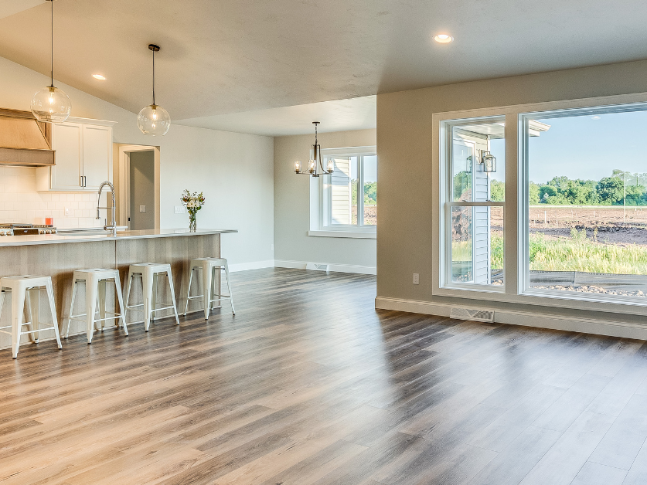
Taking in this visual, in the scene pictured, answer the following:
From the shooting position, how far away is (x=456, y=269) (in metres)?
6.27

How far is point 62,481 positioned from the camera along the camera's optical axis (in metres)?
2.45

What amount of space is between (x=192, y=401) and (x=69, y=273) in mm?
2492

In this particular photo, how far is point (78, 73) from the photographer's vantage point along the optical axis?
7.24m

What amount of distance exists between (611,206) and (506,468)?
12.1 ft

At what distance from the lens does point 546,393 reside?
3.63 m

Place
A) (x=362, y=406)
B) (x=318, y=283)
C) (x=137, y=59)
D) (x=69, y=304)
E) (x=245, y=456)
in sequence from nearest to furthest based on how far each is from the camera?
(x=245, y=456)
(x=362, y=406)
(x=69, y=304)
(x=137, y=59)
(x=318, y=283)

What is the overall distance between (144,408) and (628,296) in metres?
4.22

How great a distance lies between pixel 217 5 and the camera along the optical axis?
15.9 feet

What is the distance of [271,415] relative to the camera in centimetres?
323

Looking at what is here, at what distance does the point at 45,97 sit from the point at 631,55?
4.68m

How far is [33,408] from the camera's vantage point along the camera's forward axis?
3348 millimetres

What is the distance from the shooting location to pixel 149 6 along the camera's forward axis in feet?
16.7

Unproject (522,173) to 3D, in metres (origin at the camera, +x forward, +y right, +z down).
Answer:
(5.85, 1.94, -0.67)

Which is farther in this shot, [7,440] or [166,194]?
[166,194]

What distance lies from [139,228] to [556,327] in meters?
7.07

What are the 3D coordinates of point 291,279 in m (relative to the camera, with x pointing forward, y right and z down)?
(9.39, -0.51, 0.57)

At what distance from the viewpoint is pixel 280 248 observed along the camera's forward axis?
11.4 m

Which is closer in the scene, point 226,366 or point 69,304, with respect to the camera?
point 226,366

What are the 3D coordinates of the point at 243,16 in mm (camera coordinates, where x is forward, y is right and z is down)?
(4995, -668, -1876)

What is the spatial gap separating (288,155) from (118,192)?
312 centimetres

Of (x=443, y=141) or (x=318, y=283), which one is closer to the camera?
(x=443, y=141)

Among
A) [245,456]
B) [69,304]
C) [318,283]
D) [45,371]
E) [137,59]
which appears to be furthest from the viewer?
[318,283]
